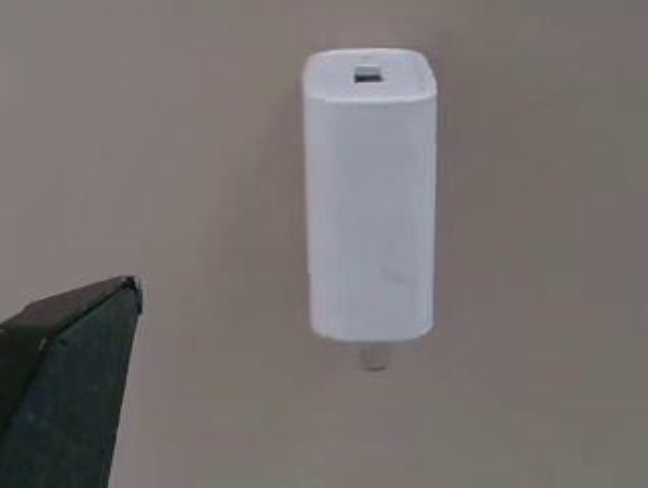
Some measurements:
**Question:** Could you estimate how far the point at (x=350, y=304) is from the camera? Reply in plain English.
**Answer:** About 15.7 cm.

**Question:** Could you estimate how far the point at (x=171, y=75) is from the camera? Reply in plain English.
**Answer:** About 17.1 cm.

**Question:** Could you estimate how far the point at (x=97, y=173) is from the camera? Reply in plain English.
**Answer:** About 18.2 cm.

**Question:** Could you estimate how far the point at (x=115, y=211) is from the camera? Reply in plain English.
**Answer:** About 18.5 cm.

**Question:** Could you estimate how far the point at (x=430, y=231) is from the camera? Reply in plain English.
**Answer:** About 15.5 cm.

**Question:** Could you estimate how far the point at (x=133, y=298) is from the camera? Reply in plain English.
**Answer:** About 10.2 cm.

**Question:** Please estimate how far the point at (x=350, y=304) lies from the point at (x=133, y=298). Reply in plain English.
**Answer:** The distance is about 6.2 cm.

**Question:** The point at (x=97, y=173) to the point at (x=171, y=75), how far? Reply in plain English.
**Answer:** About 3.0 cm apart.

